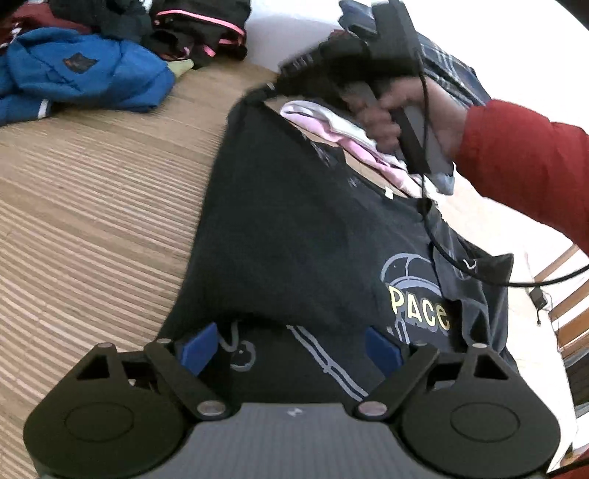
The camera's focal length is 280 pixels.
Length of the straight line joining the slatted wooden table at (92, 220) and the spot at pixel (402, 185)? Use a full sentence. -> The slatted wooden table at (92, 220) and the spot at pixel (402, 185) are 44.6 cm apart.
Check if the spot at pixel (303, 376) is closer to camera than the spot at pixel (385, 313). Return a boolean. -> True
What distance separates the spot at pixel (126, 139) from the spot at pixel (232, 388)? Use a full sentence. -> The distance of the spot at pixel (126, 139) from the spot at pixel (232, 388) is about 25.8 cm.
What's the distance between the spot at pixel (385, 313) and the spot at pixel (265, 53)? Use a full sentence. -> The spot at pixel (385, 313) and the spot at pixel (265, 53) are 64.5 cm apart.
